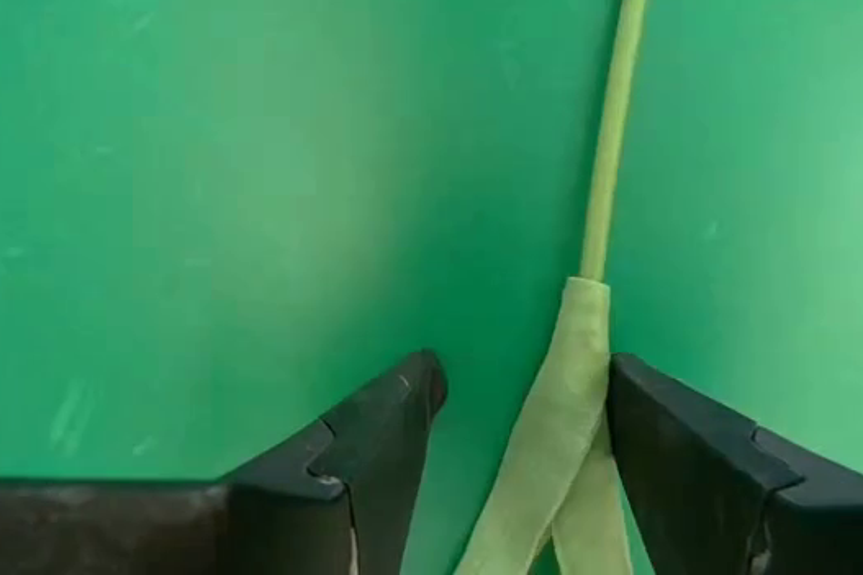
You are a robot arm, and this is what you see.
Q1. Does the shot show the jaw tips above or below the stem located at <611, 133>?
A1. below

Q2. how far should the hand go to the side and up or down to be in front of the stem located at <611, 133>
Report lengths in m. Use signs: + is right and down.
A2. (+0.020, -0.048)

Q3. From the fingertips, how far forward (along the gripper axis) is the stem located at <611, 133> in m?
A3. 0.008

